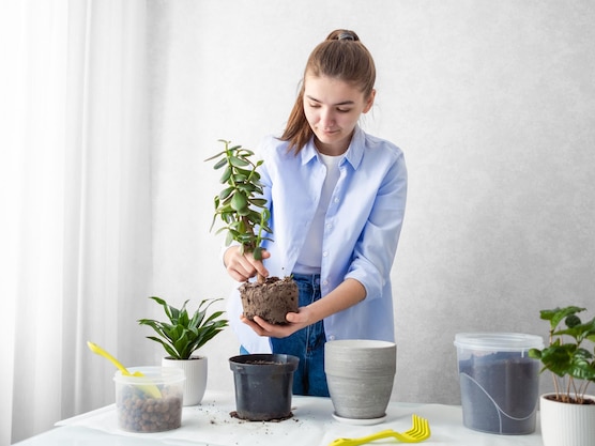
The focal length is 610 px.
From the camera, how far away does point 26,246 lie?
225 centimetres

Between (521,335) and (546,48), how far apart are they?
4.84 ft

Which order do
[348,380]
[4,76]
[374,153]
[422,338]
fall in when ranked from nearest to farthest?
[348,380] < [374,153] < [4,76] < [422,338]

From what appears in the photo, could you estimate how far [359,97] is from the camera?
171 centimetres

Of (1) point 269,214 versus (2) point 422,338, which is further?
(2) point 422,338

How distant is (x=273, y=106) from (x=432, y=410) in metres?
1.73

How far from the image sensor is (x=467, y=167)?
249 cm

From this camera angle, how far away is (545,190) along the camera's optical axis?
2.39 m

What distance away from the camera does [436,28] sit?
2.54m

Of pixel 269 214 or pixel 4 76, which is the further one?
pixel 4 76

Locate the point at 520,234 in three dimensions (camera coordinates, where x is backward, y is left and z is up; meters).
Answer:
(-2.42, -0.88, -0.05)

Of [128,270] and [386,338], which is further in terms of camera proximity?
[128,270]

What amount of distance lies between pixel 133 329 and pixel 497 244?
5.65 feet

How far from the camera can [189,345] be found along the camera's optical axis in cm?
148

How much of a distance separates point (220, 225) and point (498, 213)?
1.20 metres

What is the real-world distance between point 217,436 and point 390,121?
69.0 inches

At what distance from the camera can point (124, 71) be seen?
111 inches

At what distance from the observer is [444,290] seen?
2.51 metres

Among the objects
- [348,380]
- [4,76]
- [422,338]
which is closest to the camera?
[348,380]

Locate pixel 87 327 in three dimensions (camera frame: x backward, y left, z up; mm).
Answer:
(-2593, 893, -445)

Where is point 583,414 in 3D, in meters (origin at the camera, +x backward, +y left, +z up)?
(-1.05, -0.49, -0.33)

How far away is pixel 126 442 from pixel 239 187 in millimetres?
605

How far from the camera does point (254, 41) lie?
2821 millimetres
